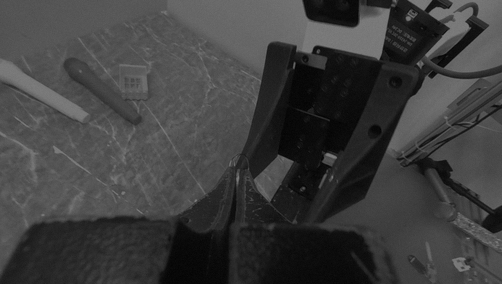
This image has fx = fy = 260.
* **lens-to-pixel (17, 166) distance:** 47.1 centimeters
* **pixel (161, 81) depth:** 72.3 centimeters
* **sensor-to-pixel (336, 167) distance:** 16.1 centimeters
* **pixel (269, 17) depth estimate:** 79.4 centimeters
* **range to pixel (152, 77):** 71.7 centimeters
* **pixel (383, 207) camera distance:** 68.5 centimeters
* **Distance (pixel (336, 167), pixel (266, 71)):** 9.0 centimeters
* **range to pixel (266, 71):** 19.9 centimeters
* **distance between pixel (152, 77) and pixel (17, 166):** 37.1 centimeters
